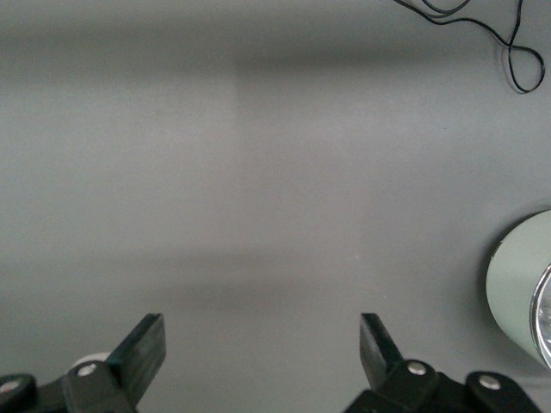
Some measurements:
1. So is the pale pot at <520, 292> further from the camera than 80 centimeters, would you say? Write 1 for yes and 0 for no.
0
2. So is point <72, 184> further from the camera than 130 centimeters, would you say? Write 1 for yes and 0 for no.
0
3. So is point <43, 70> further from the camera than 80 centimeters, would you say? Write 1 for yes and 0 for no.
0
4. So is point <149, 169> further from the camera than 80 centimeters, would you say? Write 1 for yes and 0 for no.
0
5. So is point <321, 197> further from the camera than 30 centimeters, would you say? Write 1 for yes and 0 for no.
1
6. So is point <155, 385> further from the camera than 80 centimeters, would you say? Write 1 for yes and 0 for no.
0
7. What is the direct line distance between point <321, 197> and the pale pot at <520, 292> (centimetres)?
31.1
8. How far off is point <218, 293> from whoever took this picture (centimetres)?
59.8
